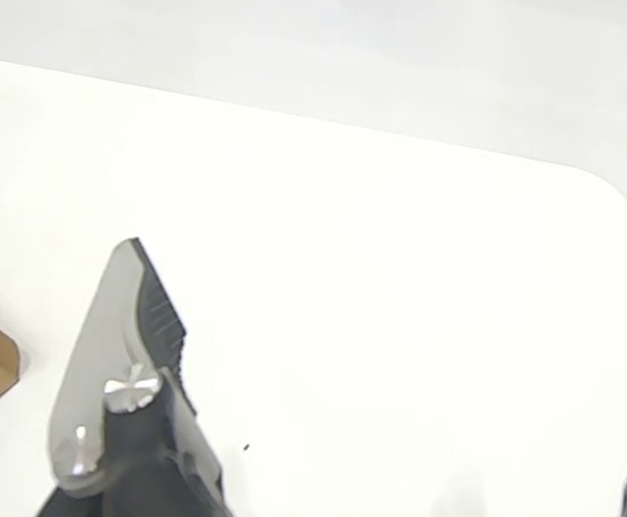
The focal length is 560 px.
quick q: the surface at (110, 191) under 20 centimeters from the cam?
No

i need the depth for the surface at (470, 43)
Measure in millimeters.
1684 millimeters

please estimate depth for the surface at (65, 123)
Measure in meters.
0.447 meters

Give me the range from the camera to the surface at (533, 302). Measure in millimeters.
348 millimeters

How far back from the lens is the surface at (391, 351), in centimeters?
33.2 centimeters

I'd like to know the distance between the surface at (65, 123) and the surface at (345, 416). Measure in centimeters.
31.3 centimeters

